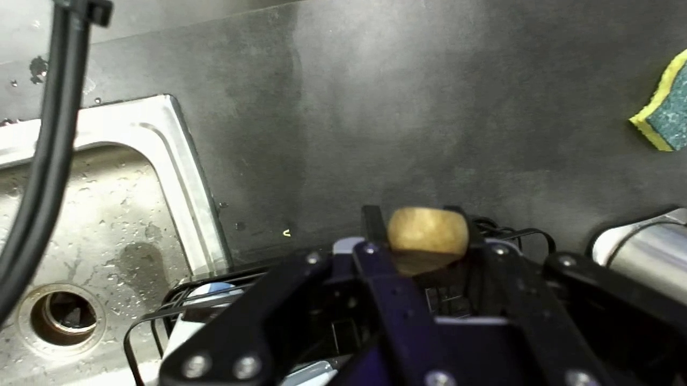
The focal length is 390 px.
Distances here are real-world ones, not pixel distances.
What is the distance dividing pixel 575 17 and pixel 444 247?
45.5 centimetres

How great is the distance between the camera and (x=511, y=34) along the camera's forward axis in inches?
17.65

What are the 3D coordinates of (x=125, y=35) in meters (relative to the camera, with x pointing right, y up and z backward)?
(-0.212, 0.153, -0.382)

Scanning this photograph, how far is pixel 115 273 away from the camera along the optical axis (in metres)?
0.563

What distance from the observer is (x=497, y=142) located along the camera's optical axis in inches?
18.74

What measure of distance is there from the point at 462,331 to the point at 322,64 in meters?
0.371

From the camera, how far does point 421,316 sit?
89 millimetres

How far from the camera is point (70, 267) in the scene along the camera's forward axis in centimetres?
55.3

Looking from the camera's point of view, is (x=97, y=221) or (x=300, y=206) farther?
(x=97, y=221)

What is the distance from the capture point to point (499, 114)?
46.9 cm

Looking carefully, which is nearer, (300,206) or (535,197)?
(300,206)

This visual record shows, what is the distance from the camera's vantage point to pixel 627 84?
488 mm

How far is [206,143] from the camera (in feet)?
1.378

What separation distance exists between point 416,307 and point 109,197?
55.5 centimetres

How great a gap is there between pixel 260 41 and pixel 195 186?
0.168 m

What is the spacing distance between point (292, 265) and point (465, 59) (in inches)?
15.81

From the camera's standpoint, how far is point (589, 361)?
73mm

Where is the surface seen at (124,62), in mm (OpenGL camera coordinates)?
(-215, 128, -386)

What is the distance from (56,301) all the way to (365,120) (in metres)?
0.538

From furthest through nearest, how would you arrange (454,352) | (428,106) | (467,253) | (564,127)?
(564,127)
(428,106)
(467,253)
(454,352)

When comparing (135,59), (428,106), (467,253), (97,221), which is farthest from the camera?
(97,221)

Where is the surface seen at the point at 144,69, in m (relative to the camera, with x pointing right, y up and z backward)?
(-0.198, 0.123, -0.391)

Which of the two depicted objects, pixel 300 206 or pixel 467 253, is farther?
pixel 300 206
